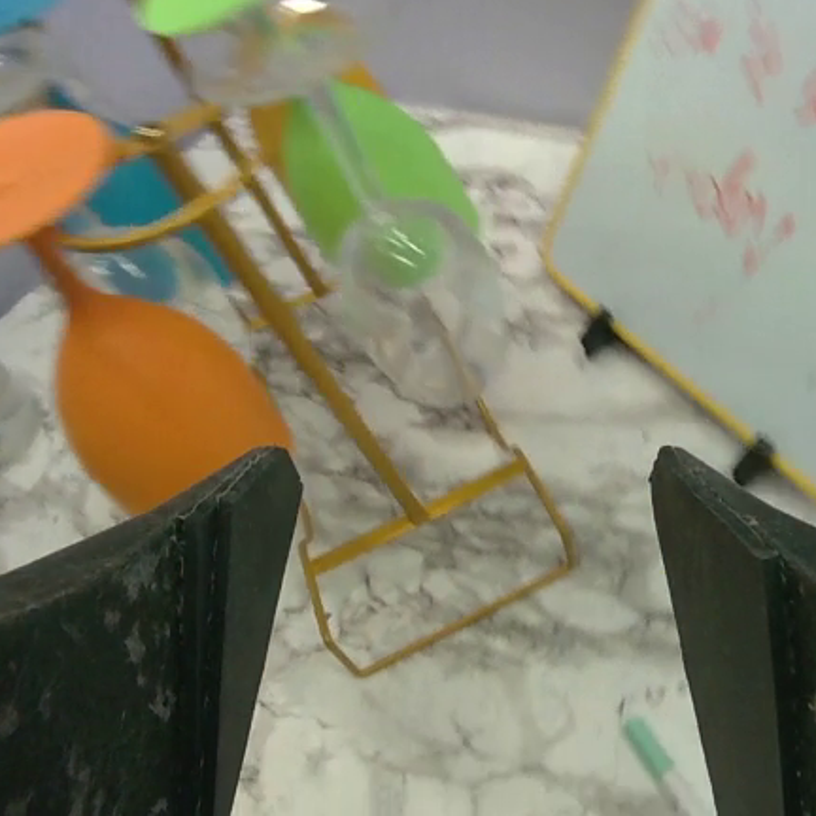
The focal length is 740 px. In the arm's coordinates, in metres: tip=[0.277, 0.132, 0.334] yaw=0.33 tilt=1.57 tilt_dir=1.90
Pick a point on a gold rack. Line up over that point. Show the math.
Gold rack: at (155, 140)
Going straight down, the gripper lands at: (605, 789)
Gap right in the picture ≈ -0.102 m
Gap up in the picture ≈ 0.125 m
Picture right, in the arm's axes = (cos(yaw), sin(yaw)) = (cos(0.33), sin(0.33)) = (0.946, 0.324)
Picture up, in the arm's axes = (-sin(yaw), cos(yaw)) = (-0.324, 0.946)
Move = gap right × picture right + gap up × picture up = -0.102 × (0.946, 0.324) + 0.125 × (-0.324, 0.946) = (-0.137, 0.085) m
Target = tip + move = (0.277, 0.132) + (-0.137, 0.085) = (0.140, 0.217) m
Distance to move = √((-0.137)² + 0.085²) = 0.161 m
Lined up to begin with (within 0.02 m)? 0.161 ≥ 0.02, so no
